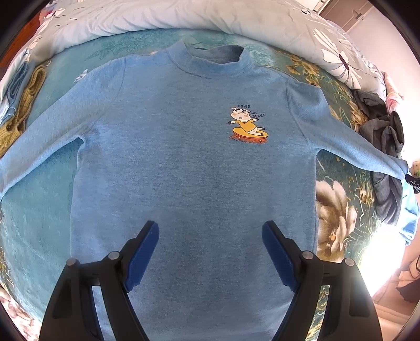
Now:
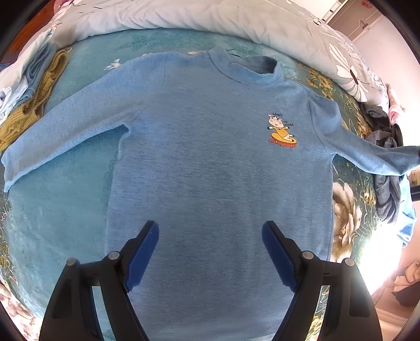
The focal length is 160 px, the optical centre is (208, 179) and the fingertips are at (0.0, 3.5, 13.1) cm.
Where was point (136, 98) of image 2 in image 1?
[96, 107]
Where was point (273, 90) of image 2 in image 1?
[240, 80]
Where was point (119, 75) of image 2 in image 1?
[82, 86]
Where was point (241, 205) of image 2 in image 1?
[193, 213]
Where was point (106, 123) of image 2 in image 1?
[66, 137]
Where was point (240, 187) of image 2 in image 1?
[191, 193]
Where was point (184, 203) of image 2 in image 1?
[133, 212]
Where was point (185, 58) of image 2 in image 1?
[143, 59]
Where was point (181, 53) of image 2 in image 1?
[139, 55]
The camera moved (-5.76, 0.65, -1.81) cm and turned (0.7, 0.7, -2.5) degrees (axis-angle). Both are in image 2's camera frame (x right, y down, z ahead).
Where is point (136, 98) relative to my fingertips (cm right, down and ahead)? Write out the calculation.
Match in image 1: (96, 107)
Lens distortion: too large to triangulate
Depth ≈ 18.4 cm
Right of the camera ≈ -9.8 cm
Down from the camera ≈ -11.1 cm
From the fingertips = (right, down, depth) − fingertips = (-9.8, -11.1, 18.4) − (0.0, 3.5, 13.1) = (-9.8, -14.6, 5.3) cm
Between the fingers? no
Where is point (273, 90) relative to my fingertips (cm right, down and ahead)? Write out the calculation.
Match in image 1: (240, 80)
Lens distortion: too large to triangulate
Depth ≈ 22.5 cm
Right of the camera ≈ 10.9 cm
Down from the camera ≈ -15.0 cm
From the fingertips = (right, down, depth) − fingertips = (10.9, -15.0, 22.5) − (0.0, 3.5, 13.1) = (10.9, -18.5, 9.4) cm
Between the fingers? no
